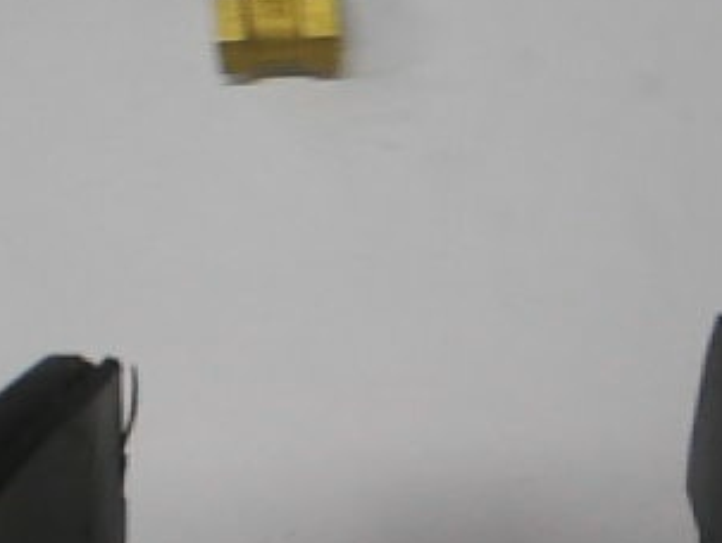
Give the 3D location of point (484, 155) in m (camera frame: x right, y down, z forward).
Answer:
(0.035, -0.033, 0.328)

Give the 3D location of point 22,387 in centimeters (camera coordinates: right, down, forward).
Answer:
(-3.1, 1.0, 11.0)

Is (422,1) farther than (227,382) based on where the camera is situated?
Yes

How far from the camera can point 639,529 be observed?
30.4cm

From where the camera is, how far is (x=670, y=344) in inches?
12.45

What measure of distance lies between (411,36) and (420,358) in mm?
94

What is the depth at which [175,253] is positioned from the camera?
12.54 inches

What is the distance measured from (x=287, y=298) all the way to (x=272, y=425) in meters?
0.033

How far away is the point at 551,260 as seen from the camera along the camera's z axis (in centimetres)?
32.1

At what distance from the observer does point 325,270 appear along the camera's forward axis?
0.318 metres

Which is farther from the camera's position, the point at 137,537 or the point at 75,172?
the point at 75,172

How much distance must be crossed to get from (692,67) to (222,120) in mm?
138

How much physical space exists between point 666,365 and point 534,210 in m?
0.054

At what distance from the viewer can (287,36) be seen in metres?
0.314

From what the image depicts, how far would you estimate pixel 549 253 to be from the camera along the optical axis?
32.1cm

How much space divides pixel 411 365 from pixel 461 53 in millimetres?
92

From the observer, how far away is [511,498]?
1.002ft

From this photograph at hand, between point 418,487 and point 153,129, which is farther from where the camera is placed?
point 153,129

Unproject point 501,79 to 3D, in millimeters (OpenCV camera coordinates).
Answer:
(41, -55, 334)

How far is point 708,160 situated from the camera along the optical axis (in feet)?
1.080
